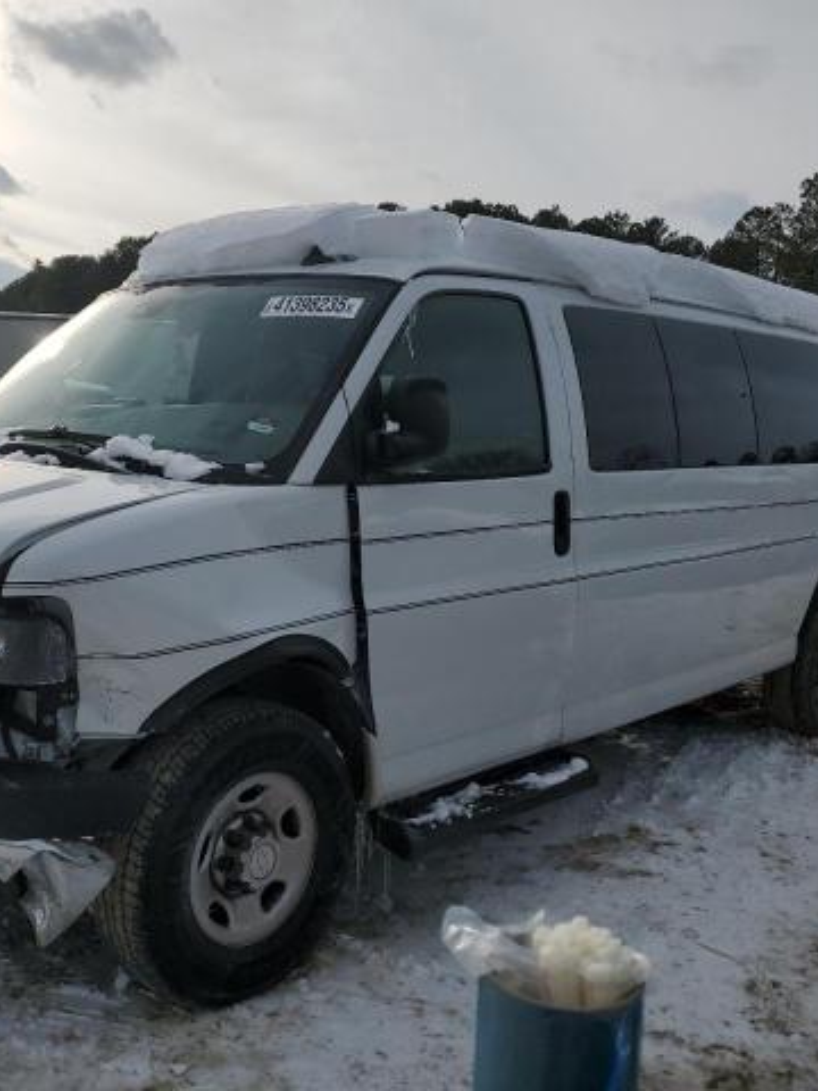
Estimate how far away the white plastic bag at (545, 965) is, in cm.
226.8
